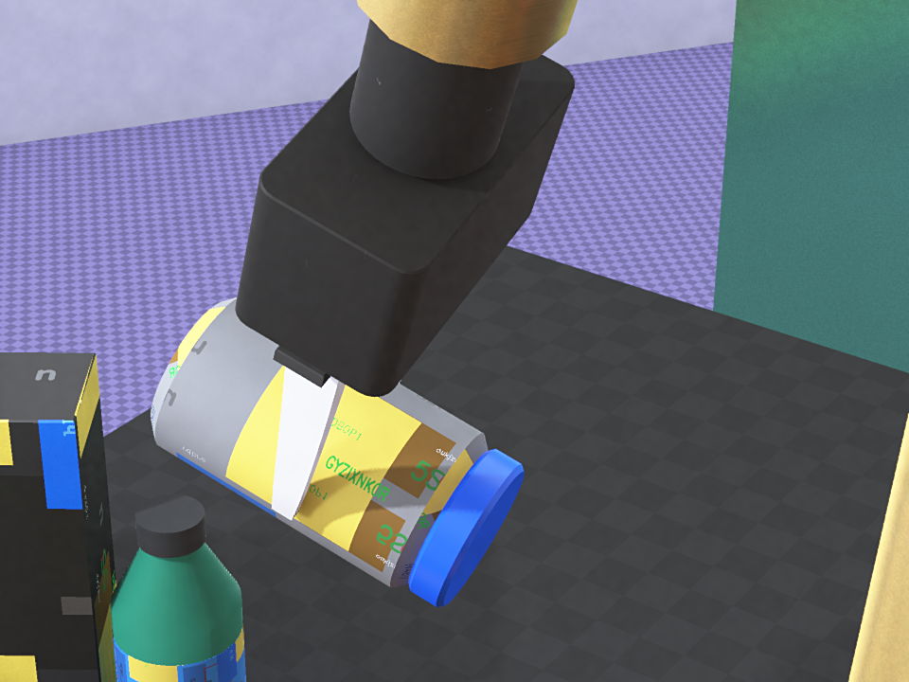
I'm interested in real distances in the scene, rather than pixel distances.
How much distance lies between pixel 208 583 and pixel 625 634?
261mm

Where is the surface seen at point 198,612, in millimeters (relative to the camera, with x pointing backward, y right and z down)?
(-916, -111, 118)

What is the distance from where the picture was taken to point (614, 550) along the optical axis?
1154 mm

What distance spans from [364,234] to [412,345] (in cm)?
5.0

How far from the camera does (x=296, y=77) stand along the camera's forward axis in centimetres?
371.5

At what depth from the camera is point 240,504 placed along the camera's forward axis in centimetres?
119.1

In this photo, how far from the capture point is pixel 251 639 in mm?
1082

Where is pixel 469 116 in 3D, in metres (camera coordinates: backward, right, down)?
(-0.612, 0.004, -0.065)

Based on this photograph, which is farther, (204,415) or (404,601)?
(404,601)

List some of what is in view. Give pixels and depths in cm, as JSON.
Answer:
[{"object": "jar", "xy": [369, 472], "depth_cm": 74.9}]

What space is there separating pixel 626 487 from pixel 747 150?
857 millimetres

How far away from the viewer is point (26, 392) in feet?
2.941

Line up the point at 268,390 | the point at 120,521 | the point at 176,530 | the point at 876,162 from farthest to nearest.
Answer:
1. the point at 876,162
2. the point at 120,521
3. the point at 176,530
4. the point at 268,390

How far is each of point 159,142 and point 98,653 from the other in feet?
8.889

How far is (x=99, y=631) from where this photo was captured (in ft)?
3.097

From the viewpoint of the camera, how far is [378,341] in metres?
0.638

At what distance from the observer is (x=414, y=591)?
0.767 metres

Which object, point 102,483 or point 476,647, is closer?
point 102,483
